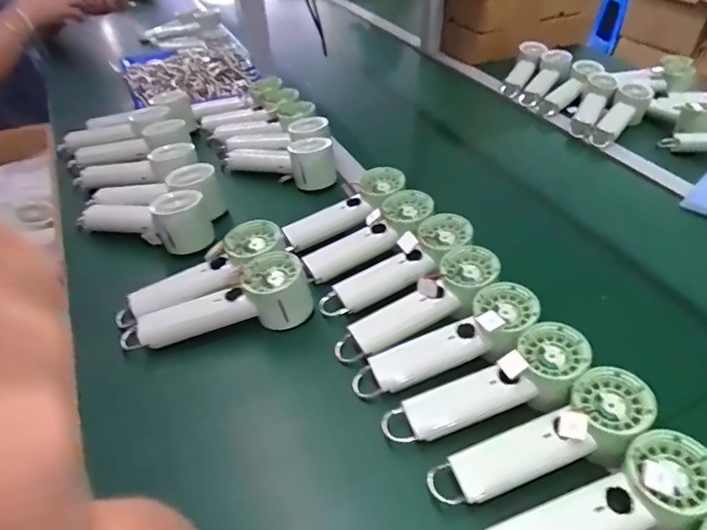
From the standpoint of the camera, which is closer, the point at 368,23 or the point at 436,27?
the point at 436,27

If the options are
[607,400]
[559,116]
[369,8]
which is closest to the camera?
[607,400]

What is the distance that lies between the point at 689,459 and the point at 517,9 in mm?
1061

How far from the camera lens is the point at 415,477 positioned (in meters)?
0.412

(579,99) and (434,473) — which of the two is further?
(579,99)

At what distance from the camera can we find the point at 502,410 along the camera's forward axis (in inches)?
17.38

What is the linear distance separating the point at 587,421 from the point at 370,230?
1.109ft

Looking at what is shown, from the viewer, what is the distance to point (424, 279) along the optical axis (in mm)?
531

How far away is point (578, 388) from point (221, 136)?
729mm

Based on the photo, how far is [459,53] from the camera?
1.164 metres

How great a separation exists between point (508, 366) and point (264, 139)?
576 mm

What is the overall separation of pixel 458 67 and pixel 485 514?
3.306ft

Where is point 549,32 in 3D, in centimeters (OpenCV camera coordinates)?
(50.2, -59.6, 122.4)

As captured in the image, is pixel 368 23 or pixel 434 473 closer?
pixel 434 473

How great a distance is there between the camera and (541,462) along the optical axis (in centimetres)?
39.5

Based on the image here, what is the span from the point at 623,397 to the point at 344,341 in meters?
0.273

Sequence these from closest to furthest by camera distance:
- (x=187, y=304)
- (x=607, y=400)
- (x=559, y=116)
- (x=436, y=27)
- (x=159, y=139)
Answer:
(x=607, y=400) < (x=187, y=304) < (x=159, y=139) < (x=559, y=116) < (x=436, y=27)

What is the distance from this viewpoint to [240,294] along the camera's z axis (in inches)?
21.32

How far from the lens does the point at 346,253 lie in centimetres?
61.8

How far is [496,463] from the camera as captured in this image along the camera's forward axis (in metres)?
0.403

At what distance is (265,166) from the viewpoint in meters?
0.805

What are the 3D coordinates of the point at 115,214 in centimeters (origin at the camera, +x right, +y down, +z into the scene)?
(-31.7, -6.7, 69.4)

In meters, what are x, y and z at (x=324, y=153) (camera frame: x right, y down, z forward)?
(-0.041, -0.166, 0.743)
